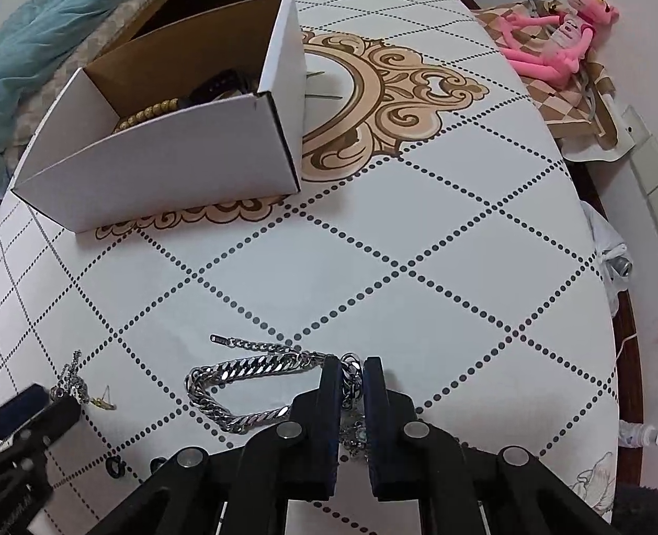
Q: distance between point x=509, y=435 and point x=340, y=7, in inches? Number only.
15.0
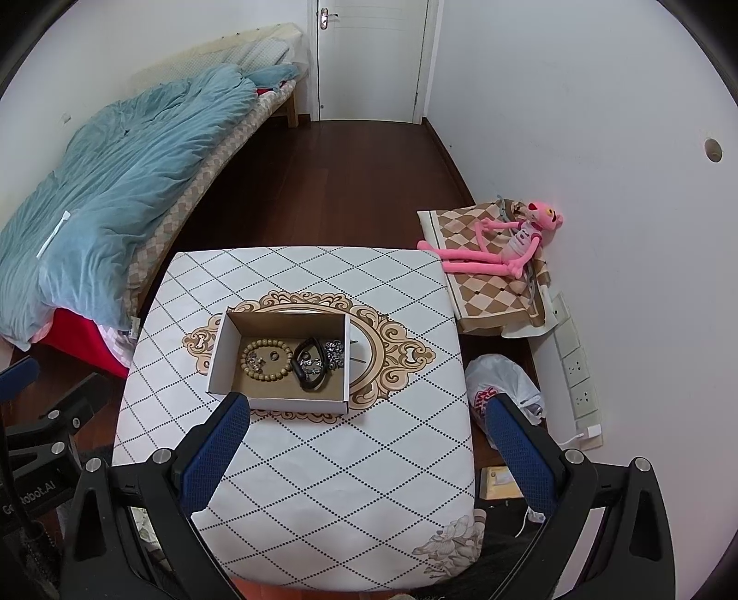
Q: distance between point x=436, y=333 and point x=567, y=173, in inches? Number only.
24.9
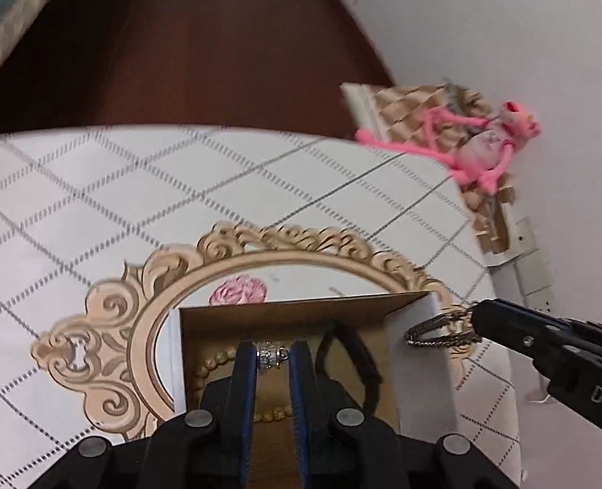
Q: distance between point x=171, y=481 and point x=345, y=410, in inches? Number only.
1.8
